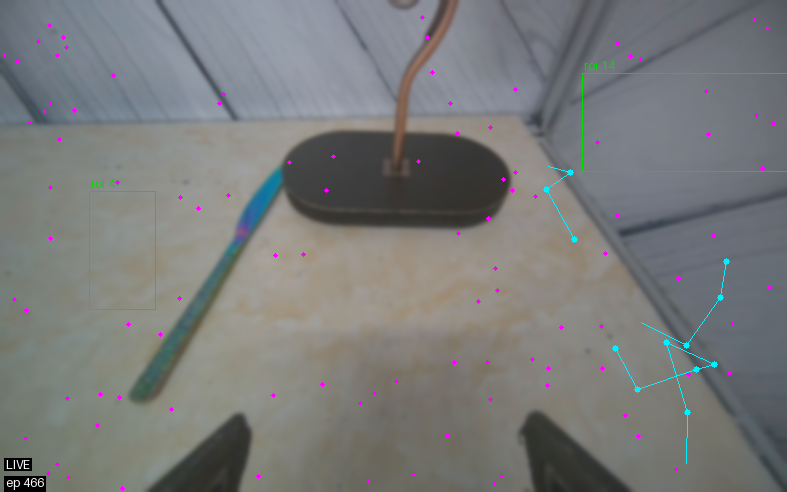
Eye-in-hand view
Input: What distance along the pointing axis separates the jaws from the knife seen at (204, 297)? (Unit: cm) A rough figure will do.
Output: 10
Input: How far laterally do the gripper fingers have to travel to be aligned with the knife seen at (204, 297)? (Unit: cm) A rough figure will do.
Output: 13 to the left
